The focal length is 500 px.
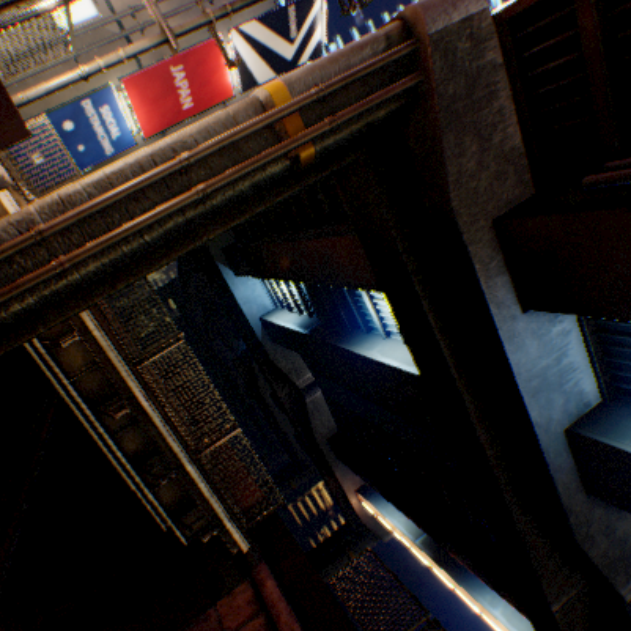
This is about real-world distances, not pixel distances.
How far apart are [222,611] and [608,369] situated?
10.6 meters

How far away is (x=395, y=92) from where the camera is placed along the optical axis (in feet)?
32.0

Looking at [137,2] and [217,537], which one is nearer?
[217,537]

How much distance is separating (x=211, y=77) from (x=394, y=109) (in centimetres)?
1369

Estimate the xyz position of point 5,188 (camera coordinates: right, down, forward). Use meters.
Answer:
(-5.71, -2.30, 9.38)

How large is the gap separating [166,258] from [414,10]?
6.42 m

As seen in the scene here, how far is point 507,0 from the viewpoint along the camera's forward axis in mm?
58019

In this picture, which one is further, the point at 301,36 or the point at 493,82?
the point at 301,36

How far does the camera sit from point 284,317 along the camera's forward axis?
3300cm

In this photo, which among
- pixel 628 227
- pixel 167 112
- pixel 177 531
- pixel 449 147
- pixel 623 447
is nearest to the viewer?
pixel 628 227

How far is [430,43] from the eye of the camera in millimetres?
9613

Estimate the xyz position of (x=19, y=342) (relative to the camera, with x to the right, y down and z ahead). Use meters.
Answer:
(-5.19, 0.50, 8.70)

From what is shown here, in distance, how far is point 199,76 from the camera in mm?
20800

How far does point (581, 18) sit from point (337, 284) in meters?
12.2

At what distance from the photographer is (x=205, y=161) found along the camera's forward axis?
29.2 feet

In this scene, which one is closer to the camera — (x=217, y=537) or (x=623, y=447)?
(x=623, y=447)

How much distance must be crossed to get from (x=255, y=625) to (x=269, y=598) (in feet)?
1.90

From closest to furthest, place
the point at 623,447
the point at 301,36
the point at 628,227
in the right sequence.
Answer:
1. the point at 628,227
2. the point at 623,447
3. the point at 301,36

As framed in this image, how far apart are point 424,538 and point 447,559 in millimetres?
2528

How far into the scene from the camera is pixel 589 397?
1224 centimetres

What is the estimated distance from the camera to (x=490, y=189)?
1046cm

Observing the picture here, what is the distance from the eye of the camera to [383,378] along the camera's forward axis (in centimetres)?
2100

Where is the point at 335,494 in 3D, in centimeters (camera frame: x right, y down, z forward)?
(172, 1532, 4153)
